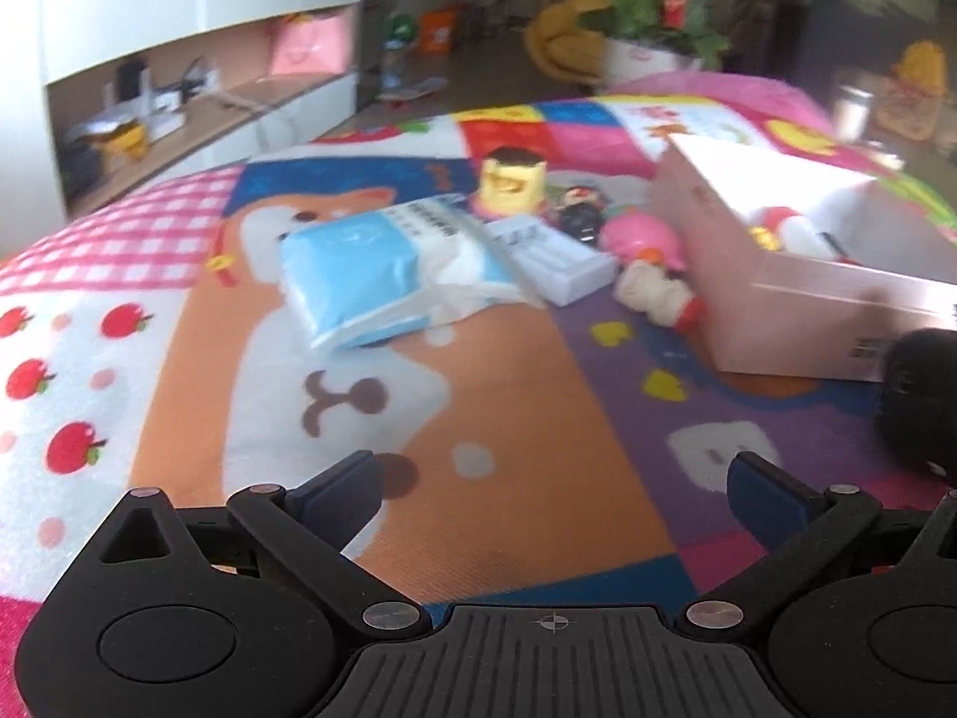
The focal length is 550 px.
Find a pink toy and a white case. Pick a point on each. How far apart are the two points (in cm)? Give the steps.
Pink toy: at (641, 238), depth: about 30.1 cm
White case: at (550, 257), depth: about 30.0 cm
Gap across the image: about 5.1 cm
Depth gap = 30.1 - 30.0 = 0.1 cm
Distance = sqrt(gap across the image^2 + depth gap^2) = sqrt(5.1^2 + 0.1^2) = 5.1 cm
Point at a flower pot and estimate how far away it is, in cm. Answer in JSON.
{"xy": [653, 0], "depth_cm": 113.4}
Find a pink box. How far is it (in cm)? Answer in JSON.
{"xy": [792, 294], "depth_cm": 23.0}
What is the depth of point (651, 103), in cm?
65.8
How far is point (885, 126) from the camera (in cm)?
169.4
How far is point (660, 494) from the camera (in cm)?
19.3
